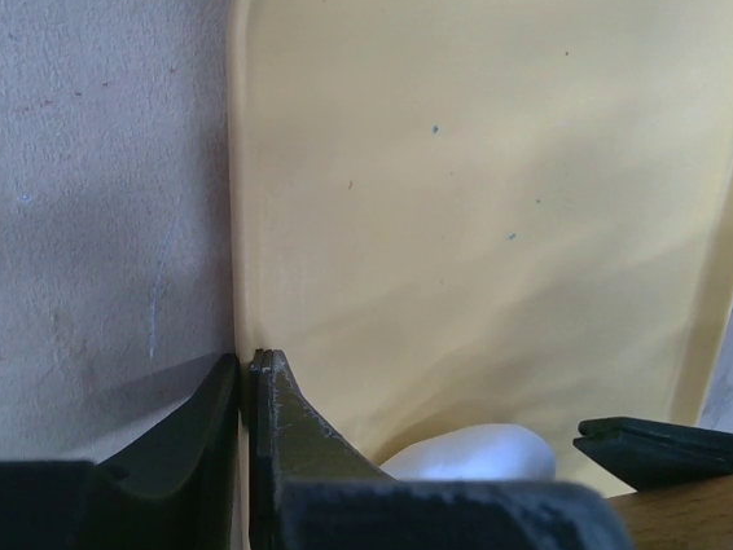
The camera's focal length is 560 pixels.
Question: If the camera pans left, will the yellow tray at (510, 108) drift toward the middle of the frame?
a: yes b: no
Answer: b

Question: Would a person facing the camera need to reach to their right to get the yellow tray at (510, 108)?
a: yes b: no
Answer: b

